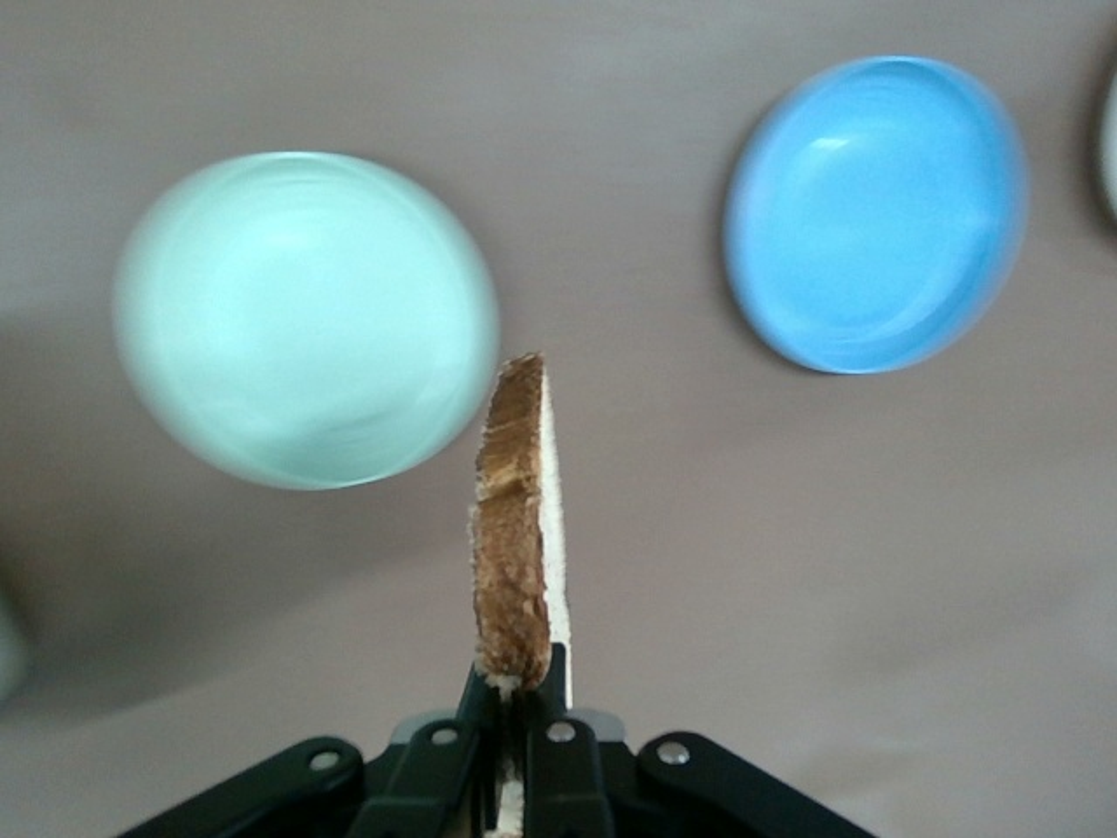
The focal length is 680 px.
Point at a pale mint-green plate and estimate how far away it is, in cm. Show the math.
Position in the image: (308, 327)
Edges: (117, 320), (496, 320)
Size in pixels = 496 - 117 = 379 px
Physical size ≈ 22.9 cm
Depth = focal length * physical size / size in pixels = 680 * 22.9 / 379 = 41.1 cm
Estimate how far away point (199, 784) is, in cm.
51.2
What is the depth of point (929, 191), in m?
0.452
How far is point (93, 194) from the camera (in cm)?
38.3
